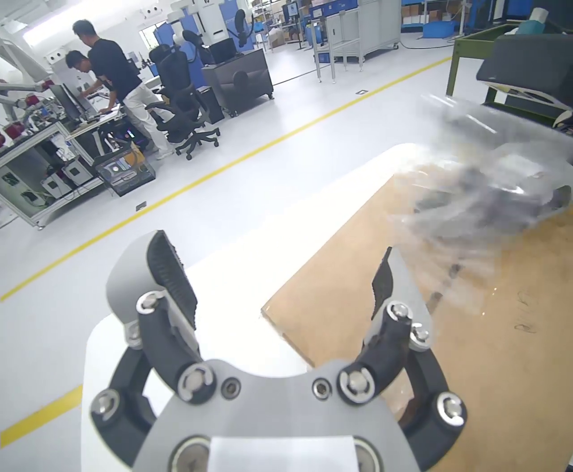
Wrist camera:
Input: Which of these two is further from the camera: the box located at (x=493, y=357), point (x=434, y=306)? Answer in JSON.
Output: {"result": "point (x=434, y=306)"}
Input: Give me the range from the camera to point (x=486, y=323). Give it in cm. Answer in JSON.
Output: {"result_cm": 16.0}
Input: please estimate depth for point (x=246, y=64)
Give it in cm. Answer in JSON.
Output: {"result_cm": 294.4}
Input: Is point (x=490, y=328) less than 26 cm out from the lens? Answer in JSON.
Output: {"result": true}
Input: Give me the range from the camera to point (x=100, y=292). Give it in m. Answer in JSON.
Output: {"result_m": 1.493}
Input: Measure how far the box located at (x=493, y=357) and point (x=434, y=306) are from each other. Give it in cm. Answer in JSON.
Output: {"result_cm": 5.3}
